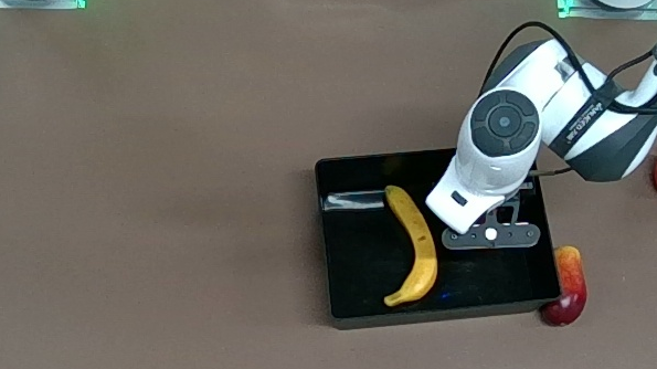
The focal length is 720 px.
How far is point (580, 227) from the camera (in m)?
1.125
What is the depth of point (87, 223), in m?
1.128
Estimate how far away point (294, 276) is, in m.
1.102
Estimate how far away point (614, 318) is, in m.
1.080
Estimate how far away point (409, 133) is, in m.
1.182
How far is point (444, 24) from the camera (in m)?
1.245
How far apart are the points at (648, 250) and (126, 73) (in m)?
0.891
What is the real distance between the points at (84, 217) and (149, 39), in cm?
33.6
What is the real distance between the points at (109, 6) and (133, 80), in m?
0.159
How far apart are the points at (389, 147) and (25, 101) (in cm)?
60.7
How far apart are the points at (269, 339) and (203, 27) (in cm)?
56.3
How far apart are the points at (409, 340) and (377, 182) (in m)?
0.252
